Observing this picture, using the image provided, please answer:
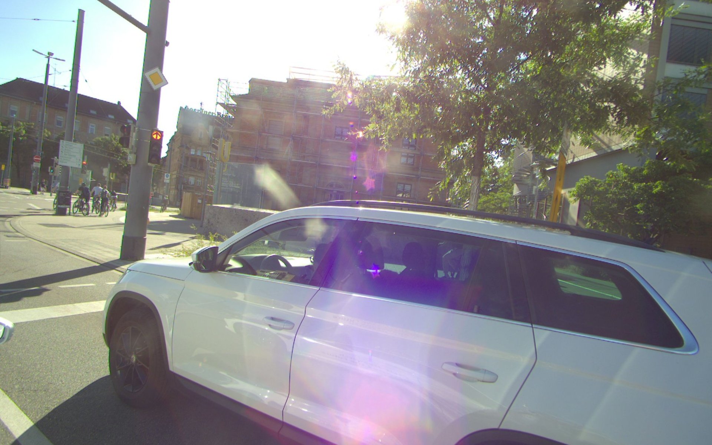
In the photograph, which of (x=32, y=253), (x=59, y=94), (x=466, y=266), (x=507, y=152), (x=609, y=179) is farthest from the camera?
(x=59, y=94)

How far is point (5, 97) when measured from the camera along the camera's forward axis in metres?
65.5

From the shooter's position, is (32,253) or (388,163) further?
(388,163)

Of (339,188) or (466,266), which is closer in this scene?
(466,266)

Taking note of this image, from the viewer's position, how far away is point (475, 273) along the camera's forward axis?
1665 mm

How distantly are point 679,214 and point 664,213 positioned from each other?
1.79ft

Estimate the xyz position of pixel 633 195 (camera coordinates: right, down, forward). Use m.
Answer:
(14.47, -1.84, 19.18)

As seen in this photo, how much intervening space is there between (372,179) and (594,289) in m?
32.1

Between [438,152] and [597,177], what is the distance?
25060 millimetres

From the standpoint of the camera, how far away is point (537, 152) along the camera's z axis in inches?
168

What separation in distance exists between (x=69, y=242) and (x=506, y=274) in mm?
13081

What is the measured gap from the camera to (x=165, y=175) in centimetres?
3929

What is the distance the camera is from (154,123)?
357 inches

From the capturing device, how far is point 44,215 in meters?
18.7

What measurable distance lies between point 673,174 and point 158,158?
23745mm

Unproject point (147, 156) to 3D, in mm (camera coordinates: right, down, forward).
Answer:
(-5106, -1769, 8893)

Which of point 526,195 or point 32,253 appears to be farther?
point 526,195

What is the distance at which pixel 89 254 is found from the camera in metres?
9.27

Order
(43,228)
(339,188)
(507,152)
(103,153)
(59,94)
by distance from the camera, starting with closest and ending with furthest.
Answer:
(507,152) < (43,228) < (339,188) < (103,153) < (59,94)

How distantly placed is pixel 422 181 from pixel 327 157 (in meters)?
8.81

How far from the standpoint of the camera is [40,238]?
1119 centimetres

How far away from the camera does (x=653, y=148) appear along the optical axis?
356cm

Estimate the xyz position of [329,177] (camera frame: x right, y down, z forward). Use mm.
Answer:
(-2472, -4716, 32411)
